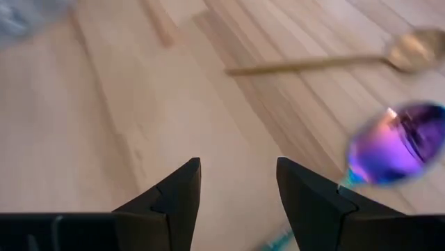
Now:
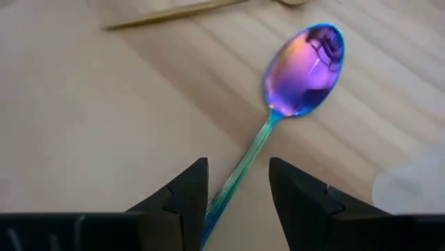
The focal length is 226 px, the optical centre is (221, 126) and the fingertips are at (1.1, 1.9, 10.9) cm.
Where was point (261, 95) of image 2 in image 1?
[344, 153]
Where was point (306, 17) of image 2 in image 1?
[419, 84]
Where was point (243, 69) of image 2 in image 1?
[333, 126]
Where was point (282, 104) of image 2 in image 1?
[363, 170]
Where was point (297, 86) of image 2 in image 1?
[379, 161]
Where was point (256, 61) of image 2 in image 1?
[347, 122]
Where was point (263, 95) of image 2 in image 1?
[345, 154]
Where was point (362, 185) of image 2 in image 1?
out of view
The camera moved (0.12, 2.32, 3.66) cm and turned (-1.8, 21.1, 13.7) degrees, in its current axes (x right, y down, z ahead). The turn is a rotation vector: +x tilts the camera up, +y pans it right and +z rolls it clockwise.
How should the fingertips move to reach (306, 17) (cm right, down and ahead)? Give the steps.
Same point in image 1: (419, 84)
Lens distortion: small
Corrected for the turn = (419, 84) rotated by (1.8, -21.1, -13.7) degrees = (293, 57)
Shift in y = 57 - 17 = 40 px
Pixels from centre = 57 - 126 = -69 px
Depth = (focal length · move down - pixels from centre · move ahead) / shift = (226 · 2.32 - (-69) · 3.66) / 40 = (524.32 - (-252.54)) / 40 = 776.86 / 40 = 19.4 cm
Right of the camera ≈ 7.5 cm
Down from the camera ≈ -9.5 cm
From the fingertips = (right, down, depth) - fingertips = (7.5, -9.5, 19.4) - (1.1, 1.9, 10.9) = (6.4, -11.4, 8.5) cm
Is that point where the fingertips would close? no
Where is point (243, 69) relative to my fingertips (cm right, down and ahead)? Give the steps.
Same point in image 1: (333, 126)
Lens distortion: small
Corrected for the turn = (333, 126) rotated by (1.8, -21.1, -13.7) degrees = (239, 105)
Shift in y = 105 - 69 = 36 px
Pixels from centre = 105 - 126 = -21 px
Depth = (focal length · move down - pixels from centre · move ahead) / shift = (226 · 2.32 - (-21) · 3.66) / 36 = (524.32 - (-76.86)) / 36 = 601.18 / 36 = 16.7 cm
Right of the camera = (x - centre x) · depth / focal length = (243 - 221) · 16.7 / 226 = 1.6 cm
Down from the camera = (y - centre y) · depth / focal length = (69 - 126) · 16.7 / 226 = -4.2 cm
From the fingertips = (right, down, depth) - fingertips = (1.6, -4.2, 16.7) - (1.1, 1.9, 10.9) = (0.5, -6.1, 5.8) cm
Is that point where the fingertips would close? no
